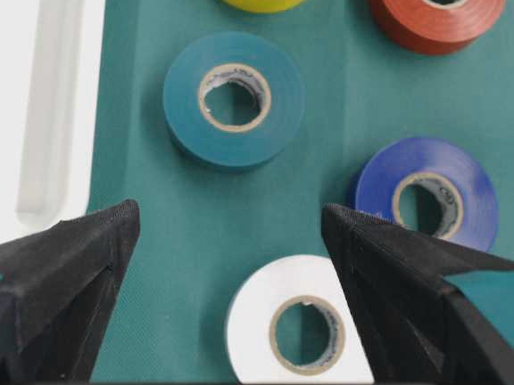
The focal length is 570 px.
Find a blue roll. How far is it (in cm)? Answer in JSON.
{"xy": [219, 59], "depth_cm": 29.1}
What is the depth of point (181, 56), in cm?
28.9
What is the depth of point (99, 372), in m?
0.273
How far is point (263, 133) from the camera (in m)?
0.285
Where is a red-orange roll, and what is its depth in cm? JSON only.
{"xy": [429, 28], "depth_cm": 30.3}
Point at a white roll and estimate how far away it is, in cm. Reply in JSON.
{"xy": [304, 279], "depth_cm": 27.5}
